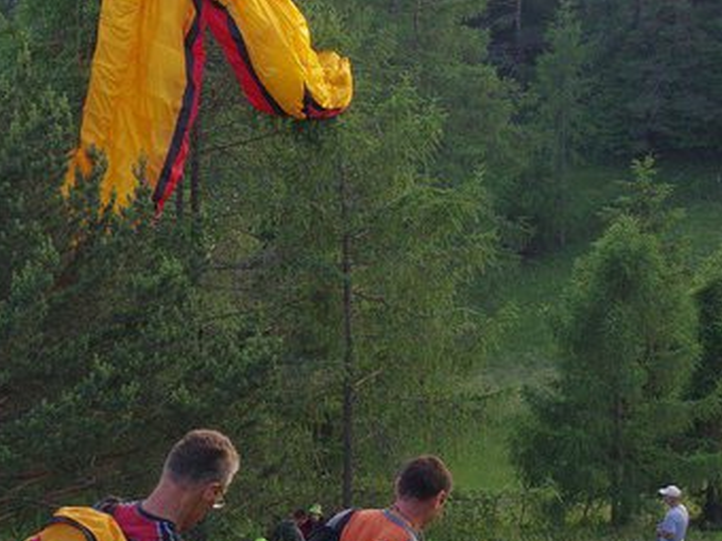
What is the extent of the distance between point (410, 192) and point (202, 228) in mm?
6175

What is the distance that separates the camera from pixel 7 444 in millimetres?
13687

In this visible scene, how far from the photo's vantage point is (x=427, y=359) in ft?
76.9

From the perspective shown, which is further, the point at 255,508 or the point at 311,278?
the point at 311,278

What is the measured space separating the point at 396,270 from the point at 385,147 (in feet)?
6.86

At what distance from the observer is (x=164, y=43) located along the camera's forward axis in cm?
1756

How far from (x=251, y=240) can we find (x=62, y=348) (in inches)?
320

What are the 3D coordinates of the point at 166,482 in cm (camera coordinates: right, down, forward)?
(-63, 68, 410)

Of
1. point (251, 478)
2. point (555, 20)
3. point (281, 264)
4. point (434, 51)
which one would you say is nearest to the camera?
point (251, 478)

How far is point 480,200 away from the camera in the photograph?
25028mm

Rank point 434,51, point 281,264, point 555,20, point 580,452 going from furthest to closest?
1. point 555,20
2. point 434,51
3. point 580,452
4. point 281,264

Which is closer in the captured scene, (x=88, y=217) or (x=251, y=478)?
(x=88, y=217)

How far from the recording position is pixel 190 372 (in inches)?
594

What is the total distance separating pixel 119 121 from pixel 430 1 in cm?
3250

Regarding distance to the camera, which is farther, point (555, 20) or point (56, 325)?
point (555, 20)

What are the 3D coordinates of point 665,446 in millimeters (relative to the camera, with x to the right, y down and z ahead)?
(6168, 3647, 27477)

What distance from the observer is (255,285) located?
21608 mm

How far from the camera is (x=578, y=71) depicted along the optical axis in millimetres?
52409

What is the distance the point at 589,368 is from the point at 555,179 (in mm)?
23557

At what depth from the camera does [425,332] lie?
76.3 ft

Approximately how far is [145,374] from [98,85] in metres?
5.12

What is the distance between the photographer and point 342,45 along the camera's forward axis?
2368cm

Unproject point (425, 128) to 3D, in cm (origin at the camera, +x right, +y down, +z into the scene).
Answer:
(113, -260, 2436)
